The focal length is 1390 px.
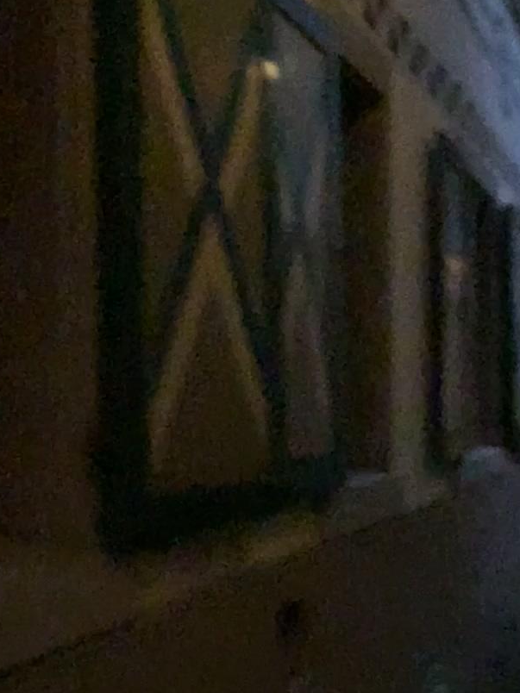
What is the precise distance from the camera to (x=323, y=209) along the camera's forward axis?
14.4 feet

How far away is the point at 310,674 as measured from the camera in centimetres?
440

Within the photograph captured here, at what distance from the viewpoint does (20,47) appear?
112 inches

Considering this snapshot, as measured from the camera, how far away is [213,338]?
10.9 feet

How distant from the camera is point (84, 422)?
281 cm

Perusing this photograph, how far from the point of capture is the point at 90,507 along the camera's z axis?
111 inches

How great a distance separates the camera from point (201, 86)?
3301 millimetres

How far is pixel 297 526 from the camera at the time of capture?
13.8 ft

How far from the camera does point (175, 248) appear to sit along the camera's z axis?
3116mm
